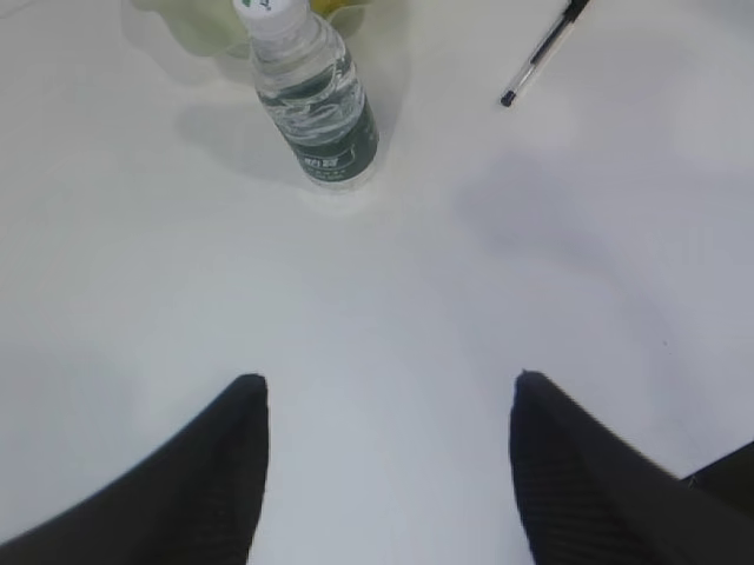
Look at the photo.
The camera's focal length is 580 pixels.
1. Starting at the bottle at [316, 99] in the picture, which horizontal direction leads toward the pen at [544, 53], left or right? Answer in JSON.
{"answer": "right"}
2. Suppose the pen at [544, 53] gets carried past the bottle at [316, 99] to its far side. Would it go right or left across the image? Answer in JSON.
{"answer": "left"}
